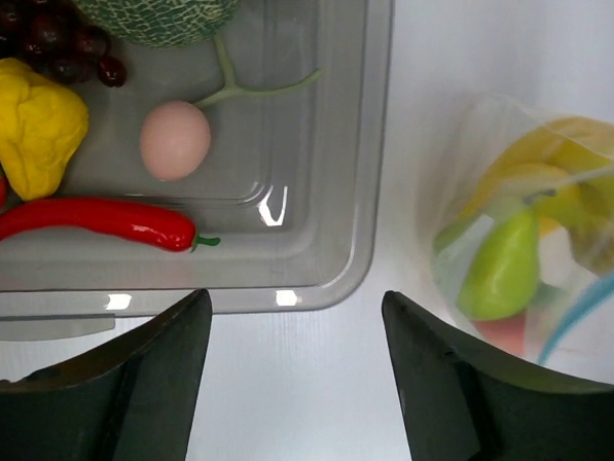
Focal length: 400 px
Suppose someone at the camera is told the green netted melon is rightward of the light green fruit at [501, 283]. Were they told the truth?

no

If this photo were flipped top-to-bottom, would the light green fruit at [501, 283] appear to the left or right of the green netted melon?

right

To centre the red pepper at [135, 221] in the photo, should the camera be panned right or left?

left

